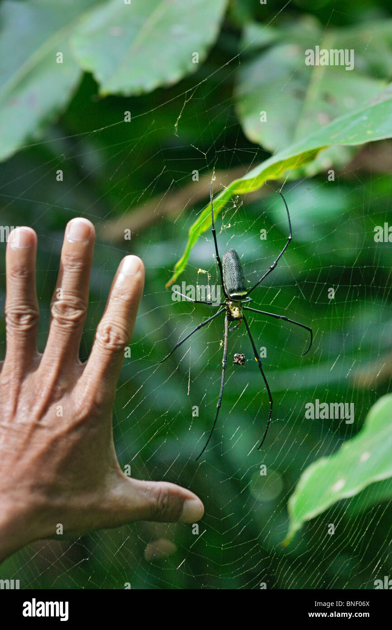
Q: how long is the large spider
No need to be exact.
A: 165 mm.
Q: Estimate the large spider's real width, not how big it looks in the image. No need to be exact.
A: 84 mm.
